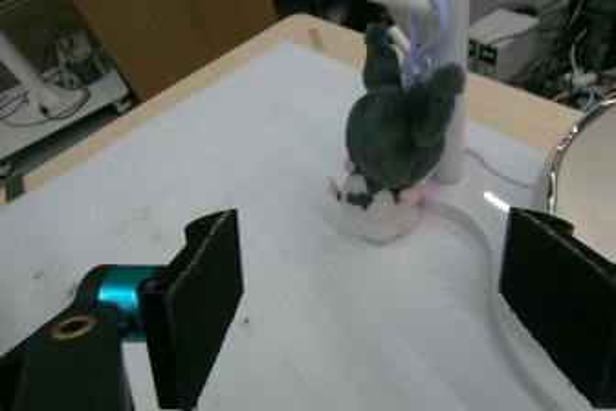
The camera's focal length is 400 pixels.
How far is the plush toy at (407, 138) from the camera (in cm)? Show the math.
Physical size ≈ 5.6 cm
Endpoints: (347, 125), (442, 147)
Size in pixels = √((442 - 347)² + (147 - 125)²) = 98 px
Distance from the camera = focal length × physical size / size in pixels = 400 × 5.6 / 98 = 22.9 cm
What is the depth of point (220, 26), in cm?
171.7
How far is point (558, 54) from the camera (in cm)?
127.1
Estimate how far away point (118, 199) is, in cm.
38.0
